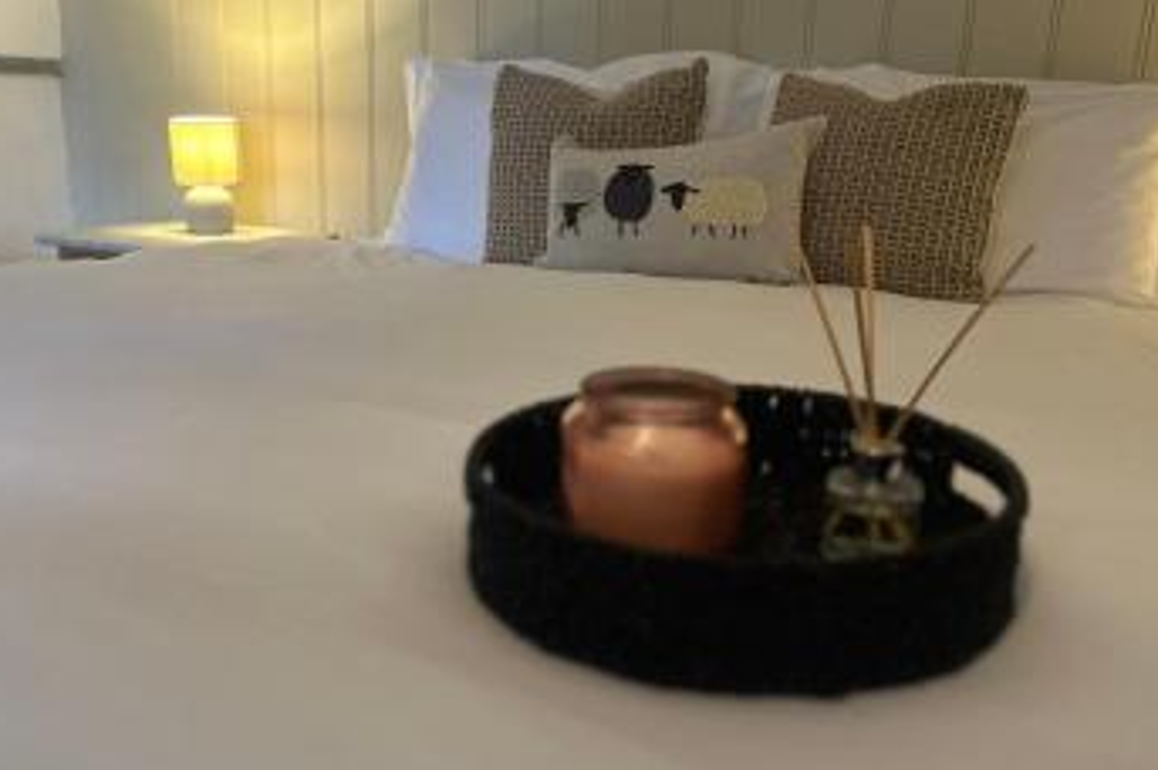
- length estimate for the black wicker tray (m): 0.38
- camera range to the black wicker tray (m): 1.02
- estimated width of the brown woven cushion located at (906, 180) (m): 0.38
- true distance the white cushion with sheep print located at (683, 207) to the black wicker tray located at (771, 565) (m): 1.23
